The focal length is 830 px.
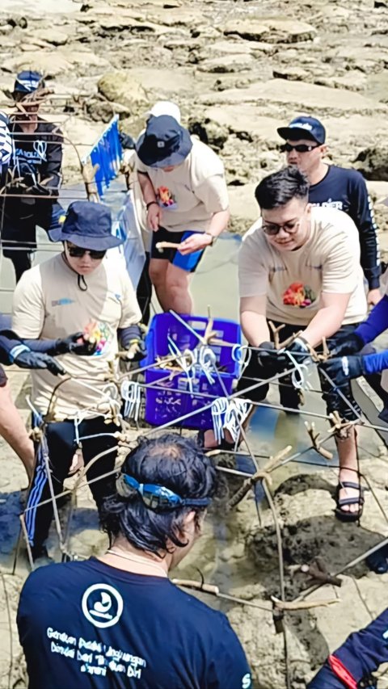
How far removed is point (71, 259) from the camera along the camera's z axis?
3623mm

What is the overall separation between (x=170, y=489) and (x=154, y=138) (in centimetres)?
294

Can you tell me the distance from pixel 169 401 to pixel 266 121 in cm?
591

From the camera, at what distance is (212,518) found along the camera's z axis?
4.23 m

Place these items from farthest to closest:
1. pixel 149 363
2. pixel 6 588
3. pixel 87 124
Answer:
pixel 87 124 → pixel 149 363 → pixel 6 588

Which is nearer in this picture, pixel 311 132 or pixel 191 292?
pixel 311 132

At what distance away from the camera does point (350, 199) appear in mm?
4262

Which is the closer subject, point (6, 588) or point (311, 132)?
point (6, 588)

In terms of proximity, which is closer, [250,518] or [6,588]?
[6,588]

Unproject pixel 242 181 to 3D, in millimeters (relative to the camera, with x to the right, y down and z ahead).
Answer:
(480, -1602, 8180)

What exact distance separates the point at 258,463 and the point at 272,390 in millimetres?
710

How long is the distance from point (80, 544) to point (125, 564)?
2104 mm

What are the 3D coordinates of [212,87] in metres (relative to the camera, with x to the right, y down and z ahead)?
(0.26, -3.73, 12.09)

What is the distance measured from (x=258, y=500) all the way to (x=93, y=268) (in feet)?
5.01

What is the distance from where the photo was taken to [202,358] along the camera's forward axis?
4.17 metres

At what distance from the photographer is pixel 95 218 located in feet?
11.8

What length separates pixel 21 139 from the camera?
17.4 feet

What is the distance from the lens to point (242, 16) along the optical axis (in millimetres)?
16688

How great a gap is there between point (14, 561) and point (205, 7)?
15897mm

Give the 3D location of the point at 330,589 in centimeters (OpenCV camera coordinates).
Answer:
(57, 103, 350)

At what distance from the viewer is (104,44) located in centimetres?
1508

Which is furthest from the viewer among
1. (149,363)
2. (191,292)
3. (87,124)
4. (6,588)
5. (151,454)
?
(87,124)

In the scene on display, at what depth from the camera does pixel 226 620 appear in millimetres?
2061
